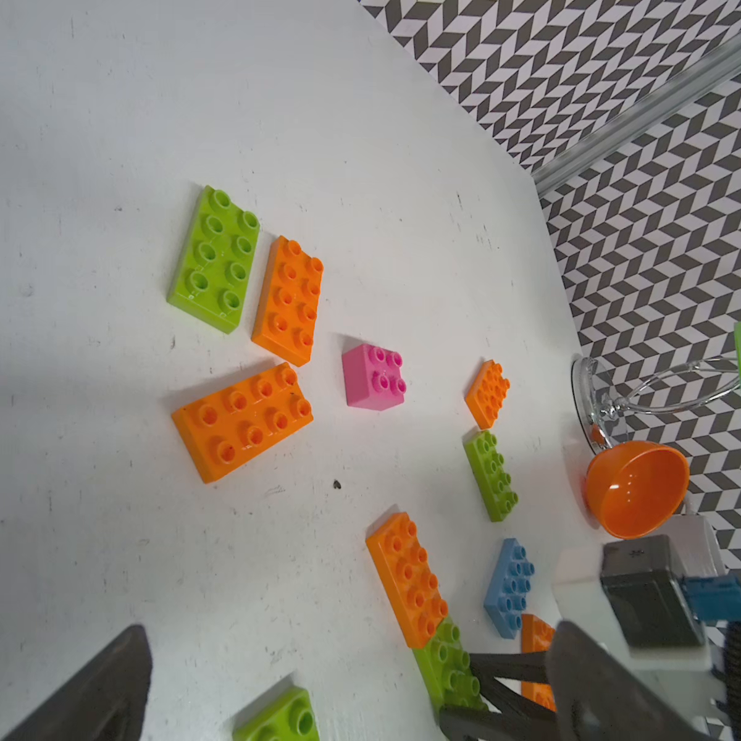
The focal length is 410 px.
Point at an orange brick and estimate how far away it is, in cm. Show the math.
Position in the image: (242, 420)
Edge pixels: (229, 386), (261, 453)
Span in the image = √((261 - 229)² + (453 - 386)²) = 74 px
Real span ≈ 3.2 cm
Depth = focal length × real span / span in the image = 410 × 3.2 / 74 = 17.7 cm
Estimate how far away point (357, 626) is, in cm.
21.5
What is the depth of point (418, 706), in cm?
22.9
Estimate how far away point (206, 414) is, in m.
0.176
